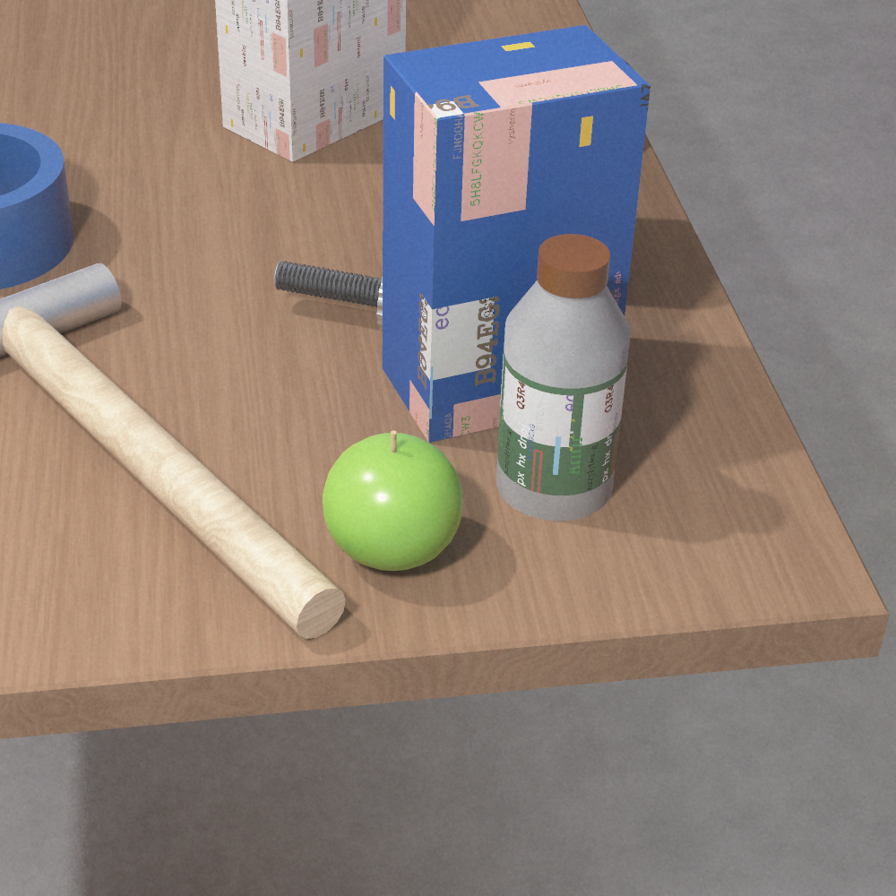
[request] Report the point-to-point distance between the box at (493, 199) and the bottle at (563, 385).
[reply] 8.8 cm.
[request] How far away from the viewer does the surface at (383, 435) sit?
[reply] 72.2 cm.
[request] Of the bottle at (563, 385) and the surface at (684, 162), which lies nearer to the camera?
[reply] The bottle at (563, 385).
[request] How far apart, point to point, are the surface at (684, 162) and the surface at (603, 363)?
[reply] 173.2 cm.
